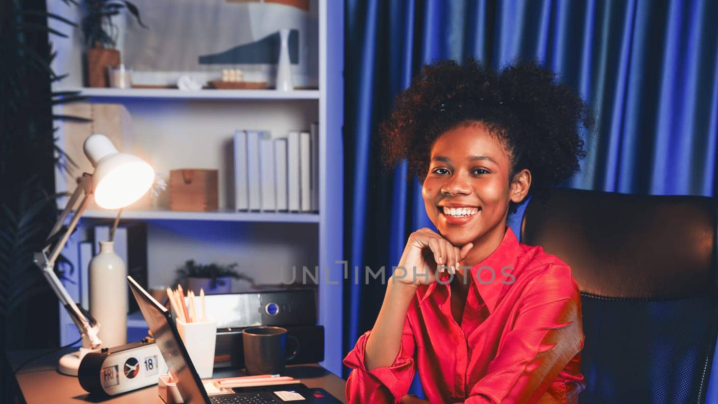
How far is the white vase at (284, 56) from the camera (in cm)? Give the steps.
Edge pixels: (284, 28), (284, 91)
True size parallel to the image plane ≈ 20.7 cm
Size in the image = 91 - 28 = 63 px
Focal length ≈ 700 px
Distance from the camera = focal length × true size / size in the image = 700 × 20.7 / 63 = 230.0 cm
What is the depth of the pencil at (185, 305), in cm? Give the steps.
Edge pixels: (178, 284), (189, 322)
True size parallel to the image plane ≈ 8.1 cm
Size in the image = √((189 - 178)² + (322 - 284)²) = 40 px
Distance from the camera = focal length × true size / size in the image = 700 × 8.1 / 40 = 141.8 cm
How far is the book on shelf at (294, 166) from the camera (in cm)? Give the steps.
Edge pixels: (293, 131), (293, 211)
True size parallel to the image plane ≈ 26.1 cm
Size in the image = 211 - 131 = 80 px
Distance from the camera = focal length × true size / size in the image = 700 × 26.1 / 80 = 228.4 cm
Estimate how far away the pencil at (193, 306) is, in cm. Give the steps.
Edge pixels: (189, 289), (193, 322)
True size parallel to the image plane ≈ 6.7 cm
Size in the image = √((193 - 189)² + (322 - 289)²) = 33 px
Distance from the camera = focal length × true size / size in the image = 700 × 6.7 / 33 = 142.1 cm
